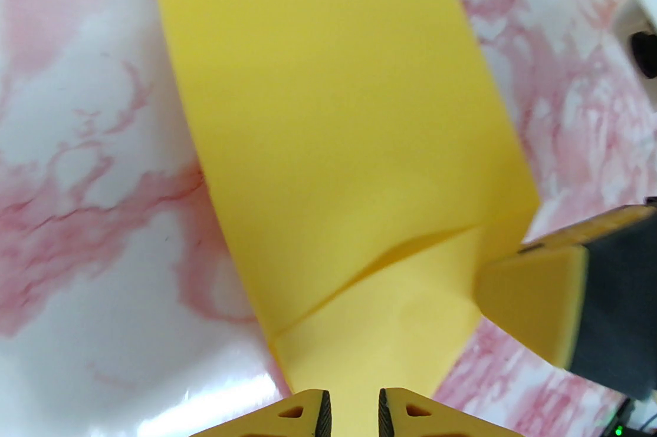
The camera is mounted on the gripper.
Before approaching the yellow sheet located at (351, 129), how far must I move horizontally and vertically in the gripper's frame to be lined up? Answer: right: 0.3 in; up: 1.9 in
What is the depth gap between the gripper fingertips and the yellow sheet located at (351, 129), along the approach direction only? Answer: 2.2 in
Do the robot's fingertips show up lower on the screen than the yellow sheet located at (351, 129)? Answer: yes
